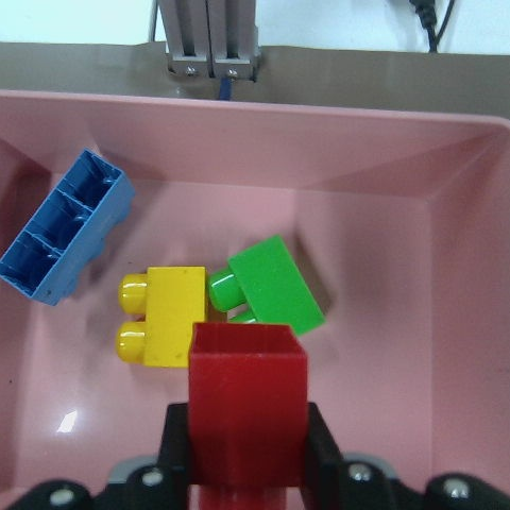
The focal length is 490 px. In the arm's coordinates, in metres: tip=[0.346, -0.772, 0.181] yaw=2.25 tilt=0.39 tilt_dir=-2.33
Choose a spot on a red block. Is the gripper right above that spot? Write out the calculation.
Red block: at (247, 367)
Where the gripper would land: (241, 432)
Gap right in the image ≈ 0.002 m
Gap up in the image ≈ 0.019 m
Image right, in the arm's axes = (cos(yaw), sin(yaw)) = (cos(2.25), sin(2.25)) = (-0.628, 0.778)
Image up, in the arm's axes = (-sin(yaw), cos(yaw)) = (-0.778, -0.628)
Move = gap right × image right + gap up × image up = 0.002 × (-0.628, 0.778) + 0.019 × (-0.778, -0.628) = (-0.016, -0.010) m
Goal = tip + move = (0.346, -0.772) + (-0.016, -0.010) = (0.330, -0.782) m
Length of the move = √((-0.016)² + (-0.010)²) = 0.019 m
Lined up (within 0.02 m)? 0.019 < 0.02, so yes
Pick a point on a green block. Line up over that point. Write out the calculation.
Green block: at (262, 278)
Where the gripper would land: (241, 432)
Gap right in the image ≈ 0.018 m
Gap up in the image ≈ 0.082 m
Image right, in the arm's axes = (cos(yaw), sin(yaw)) = (cos(2.25), sin(2.25)) = (-0.628, 0.778)
Image up, in the arm's axes = (-sin(yaw), cos(yaw)) = (-0.778, -0.628)
Move = gap right × image right + gap up × image up = 0.018 × (-0.628, 0.778) + 0.082 × (-0.778, -0.628) = (-0.075, -0.037) m
Goal = tip + move = (0.346, -0.772) + (-0.075, -0.037) = (0.271, -0.809) m
Length of the move = √((-0.075)² + (-0.037)²) = 0.084 m
Lined up already (within 0.02 m)? 0.084 ≥ 0.02, so no
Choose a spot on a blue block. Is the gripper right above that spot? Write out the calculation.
Blue block: at (60, 239)
Where the gripper would land: (241, 432)
Gap right in the image ≈ -0.116 m
Gap up in the image ≈ 0.114 m
Image right, in the arm's axes = (cos(yaw), sin(yaw)) = (cos(2.25), sin(2.25)) = (-0.628, 0.778)
Image up, in the arm's axes = (-sin(yaw), cos(yaw)) = (-0.778, -0.628)
Move = gap right × image right + gap up × image up = -0.116 × (-0.628, 0.778) + 0.114 × (-0.778, -0.628) = (-0.016, -0.162) m
Goal = tip + move = (0.346, -0.772) + (-0.016, -0.162) = (0.330, -0.934) m
Length of the move = √((-0.016)² + (-0.162)²) = 0.163 m
Lined up (within 0.02 m)? 0.163 ≥ 0.02, so no
